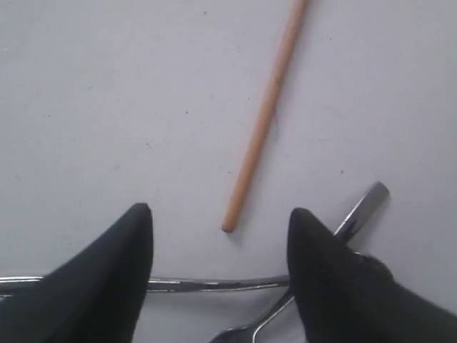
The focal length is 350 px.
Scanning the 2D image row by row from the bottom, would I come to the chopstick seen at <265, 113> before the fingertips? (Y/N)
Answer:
N.
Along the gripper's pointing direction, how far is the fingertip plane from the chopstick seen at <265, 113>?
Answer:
82 millimetres.
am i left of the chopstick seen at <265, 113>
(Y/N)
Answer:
Y.
